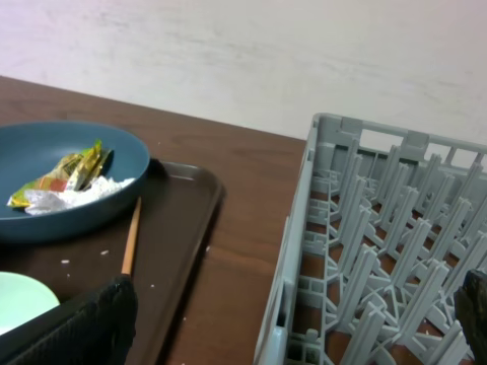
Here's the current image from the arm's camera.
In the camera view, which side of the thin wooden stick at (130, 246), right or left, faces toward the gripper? Right.
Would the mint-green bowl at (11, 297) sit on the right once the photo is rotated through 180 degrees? Yes.
